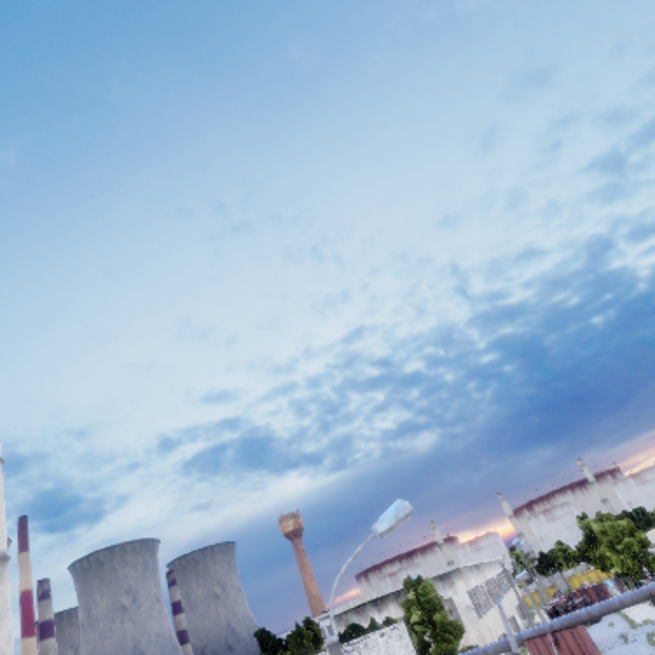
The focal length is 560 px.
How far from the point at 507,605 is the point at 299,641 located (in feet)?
172

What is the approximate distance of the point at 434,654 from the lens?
131 ft

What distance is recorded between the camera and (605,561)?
291 feet

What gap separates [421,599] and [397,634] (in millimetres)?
7817

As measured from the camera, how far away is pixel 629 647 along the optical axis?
56.1 m

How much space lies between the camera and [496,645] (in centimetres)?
3690

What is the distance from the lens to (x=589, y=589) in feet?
275

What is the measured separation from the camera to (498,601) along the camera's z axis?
3921cm

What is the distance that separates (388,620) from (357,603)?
674 inches

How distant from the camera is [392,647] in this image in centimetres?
3355

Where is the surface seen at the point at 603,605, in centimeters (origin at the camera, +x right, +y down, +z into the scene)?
(1502, 1509, 3601)

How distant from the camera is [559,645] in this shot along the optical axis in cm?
2756

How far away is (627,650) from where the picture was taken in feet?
179

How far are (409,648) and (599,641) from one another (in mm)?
37065

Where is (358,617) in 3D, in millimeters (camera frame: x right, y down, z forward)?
(2302, 27711, 60206)

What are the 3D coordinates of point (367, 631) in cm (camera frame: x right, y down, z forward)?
(223, 2060, 4289)
